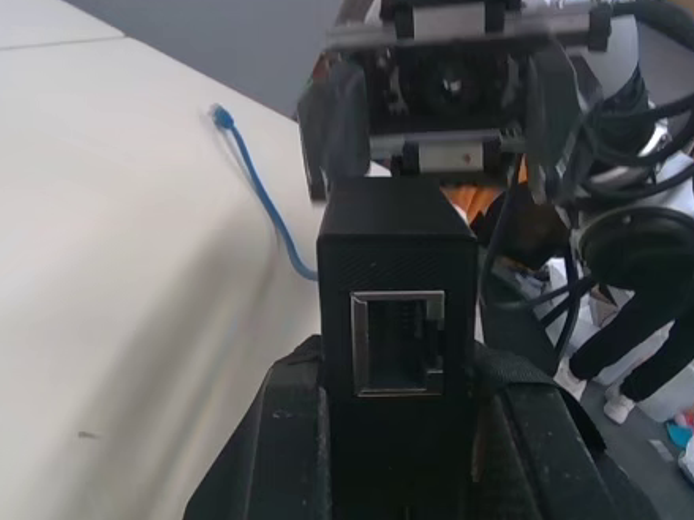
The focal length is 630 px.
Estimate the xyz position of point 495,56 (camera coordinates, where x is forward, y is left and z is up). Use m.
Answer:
(0.167, -0.039, 0.053)

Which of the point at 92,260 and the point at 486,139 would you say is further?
the point at 92,260

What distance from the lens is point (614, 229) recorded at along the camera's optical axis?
13.29 inches

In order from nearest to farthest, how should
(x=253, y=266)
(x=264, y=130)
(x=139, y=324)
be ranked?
(x=139, y=324) → (x=253, y=266) → (x=264, y=130)

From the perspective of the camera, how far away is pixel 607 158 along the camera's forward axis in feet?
1.021

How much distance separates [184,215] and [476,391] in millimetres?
297

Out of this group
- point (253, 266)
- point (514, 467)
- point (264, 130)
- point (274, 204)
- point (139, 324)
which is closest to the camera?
point (514, 467)

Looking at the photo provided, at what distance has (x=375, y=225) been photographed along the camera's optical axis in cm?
8.2

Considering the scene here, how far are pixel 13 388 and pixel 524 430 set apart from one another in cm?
18.3

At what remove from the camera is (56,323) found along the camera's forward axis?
9.12 inches

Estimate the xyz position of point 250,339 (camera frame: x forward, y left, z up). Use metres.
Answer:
(0.284, 0.044, -0.037)

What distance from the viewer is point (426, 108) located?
17.4 cm

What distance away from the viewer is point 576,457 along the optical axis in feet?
0.213

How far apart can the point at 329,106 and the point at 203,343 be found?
14.8cm

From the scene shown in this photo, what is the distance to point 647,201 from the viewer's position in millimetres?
333

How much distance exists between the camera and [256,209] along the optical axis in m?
0.409

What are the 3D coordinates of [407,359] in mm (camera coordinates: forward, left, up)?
(81, -8, -13)

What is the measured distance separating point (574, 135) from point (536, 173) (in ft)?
0.036

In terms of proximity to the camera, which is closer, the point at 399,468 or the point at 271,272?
the point at 399,468

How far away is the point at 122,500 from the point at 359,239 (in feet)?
0.480

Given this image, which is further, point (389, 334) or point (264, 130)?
point (264, 130)

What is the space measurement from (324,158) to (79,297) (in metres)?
0.156

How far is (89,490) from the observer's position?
0.590ft
